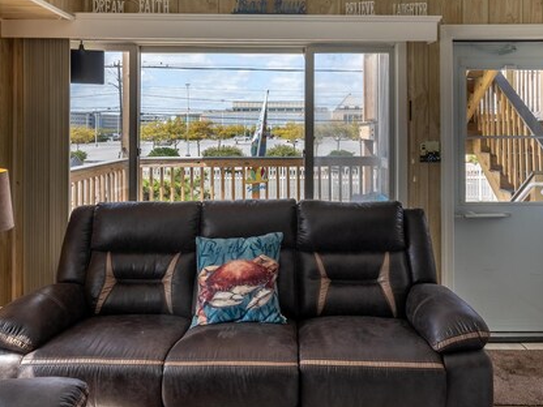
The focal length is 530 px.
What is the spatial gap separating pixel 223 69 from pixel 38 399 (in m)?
2.57

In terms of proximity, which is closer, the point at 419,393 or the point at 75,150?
the point at 419,393

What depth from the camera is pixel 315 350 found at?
2172 millimetres

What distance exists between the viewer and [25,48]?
133 inches

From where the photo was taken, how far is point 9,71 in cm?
341

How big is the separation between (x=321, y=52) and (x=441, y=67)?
2.66ft

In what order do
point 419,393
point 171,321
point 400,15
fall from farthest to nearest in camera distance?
point 400,15, point 171,321, point 419,393

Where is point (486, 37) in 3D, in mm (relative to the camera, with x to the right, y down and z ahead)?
(1438, -1113, 3512)

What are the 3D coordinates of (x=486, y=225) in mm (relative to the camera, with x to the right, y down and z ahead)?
(1494, 150, 3630)

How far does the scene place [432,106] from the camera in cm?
353

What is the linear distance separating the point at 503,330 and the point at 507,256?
0.52m

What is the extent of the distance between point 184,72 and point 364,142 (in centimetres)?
130

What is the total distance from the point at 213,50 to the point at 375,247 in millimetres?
1765

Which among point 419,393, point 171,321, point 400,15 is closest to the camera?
point 419,393

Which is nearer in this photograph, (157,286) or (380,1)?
(157,286)

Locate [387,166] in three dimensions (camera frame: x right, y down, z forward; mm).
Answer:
(773, -248, 3514)

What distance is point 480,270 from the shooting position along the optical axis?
143 inches

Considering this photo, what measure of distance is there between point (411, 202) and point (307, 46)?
1252 millimetres

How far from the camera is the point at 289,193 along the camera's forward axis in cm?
369

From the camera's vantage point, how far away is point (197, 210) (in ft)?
9.44

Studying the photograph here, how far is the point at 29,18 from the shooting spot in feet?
10.7

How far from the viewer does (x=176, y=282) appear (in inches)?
107

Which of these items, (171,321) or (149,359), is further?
(171,321)
